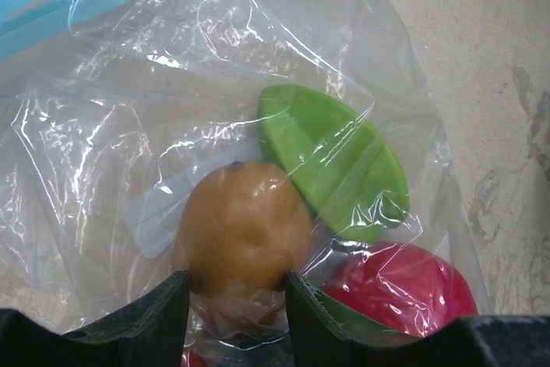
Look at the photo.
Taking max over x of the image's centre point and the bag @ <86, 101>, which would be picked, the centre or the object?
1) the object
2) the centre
2) the centre
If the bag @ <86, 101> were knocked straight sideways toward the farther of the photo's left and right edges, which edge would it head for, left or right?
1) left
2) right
2) right
